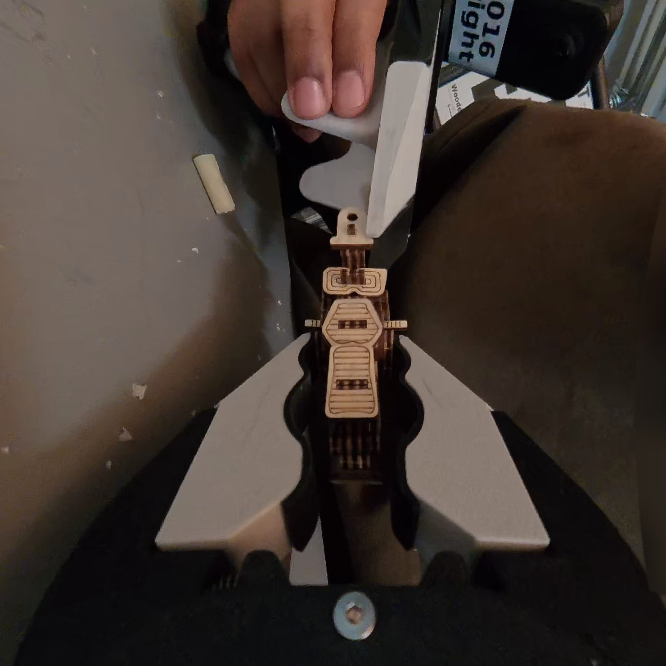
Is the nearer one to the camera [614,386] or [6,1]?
[6,1]

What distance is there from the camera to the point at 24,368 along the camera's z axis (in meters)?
0.09

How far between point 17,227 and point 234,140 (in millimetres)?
174

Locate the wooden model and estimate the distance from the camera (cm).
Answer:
(352, 360), 10.8 cm

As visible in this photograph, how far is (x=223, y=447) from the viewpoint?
0.267 feet

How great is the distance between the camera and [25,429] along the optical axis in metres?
0.08

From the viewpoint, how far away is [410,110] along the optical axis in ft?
0.45

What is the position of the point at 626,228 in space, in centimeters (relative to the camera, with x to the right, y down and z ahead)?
(18.9, -6.5, 22.3)

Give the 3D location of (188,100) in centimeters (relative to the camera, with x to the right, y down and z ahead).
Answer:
(-6.9, -11.3, 20.0)

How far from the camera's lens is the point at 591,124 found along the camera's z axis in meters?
0.26

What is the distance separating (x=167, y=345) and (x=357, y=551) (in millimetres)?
139

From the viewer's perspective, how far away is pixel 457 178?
31.2 cm

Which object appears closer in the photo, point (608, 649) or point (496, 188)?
point (608, 649)

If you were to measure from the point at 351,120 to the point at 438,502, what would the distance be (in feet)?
0.47

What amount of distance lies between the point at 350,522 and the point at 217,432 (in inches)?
5.02

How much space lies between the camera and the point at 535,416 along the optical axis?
0.669 feet

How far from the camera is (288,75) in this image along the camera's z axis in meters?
0.16

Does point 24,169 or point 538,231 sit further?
point 538,231
